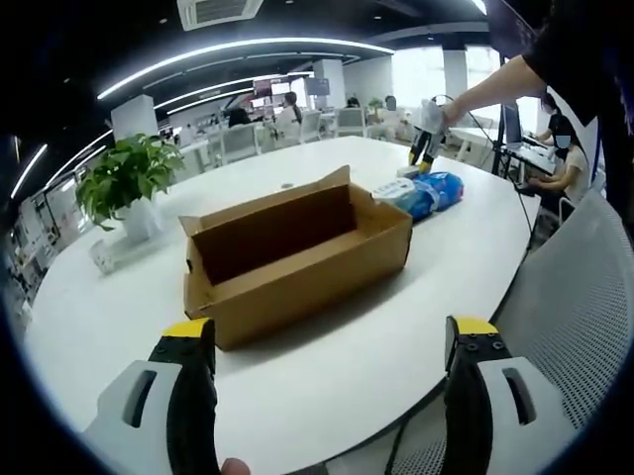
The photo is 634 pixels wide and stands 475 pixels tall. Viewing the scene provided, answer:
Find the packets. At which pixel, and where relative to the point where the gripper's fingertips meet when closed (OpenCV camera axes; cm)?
(428, 193), offset (21.7, -12.6, 27.5)

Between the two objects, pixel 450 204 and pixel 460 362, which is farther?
pixel 450 204

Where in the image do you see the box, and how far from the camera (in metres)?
[297,252], 0.360 metres

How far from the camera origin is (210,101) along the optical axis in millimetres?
4730

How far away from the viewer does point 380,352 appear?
20.1 centimetres

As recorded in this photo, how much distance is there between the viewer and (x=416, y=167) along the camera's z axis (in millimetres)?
510

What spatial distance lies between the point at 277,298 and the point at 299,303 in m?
0.03

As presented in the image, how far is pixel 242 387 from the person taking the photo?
0.562ft

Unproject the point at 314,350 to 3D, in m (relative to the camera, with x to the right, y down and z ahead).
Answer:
(-0.013, 0.139, 0.212)

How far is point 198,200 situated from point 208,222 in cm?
29.9

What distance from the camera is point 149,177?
1.293ft

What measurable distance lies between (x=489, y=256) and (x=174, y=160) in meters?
0.82

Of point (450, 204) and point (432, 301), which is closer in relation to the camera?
point (432, 301)

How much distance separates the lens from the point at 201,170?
267.0 cm

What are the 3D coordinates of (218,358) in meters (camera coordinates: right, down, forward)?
(-0.134, 0.161, 0.200)

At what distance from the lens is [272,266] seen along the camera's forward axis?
33.7 centimetres

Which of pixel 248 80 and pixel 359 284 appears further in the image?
pixel 248 80

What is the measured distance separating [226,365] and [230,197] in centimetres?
52.3

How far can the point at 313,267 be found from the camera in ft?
0.69
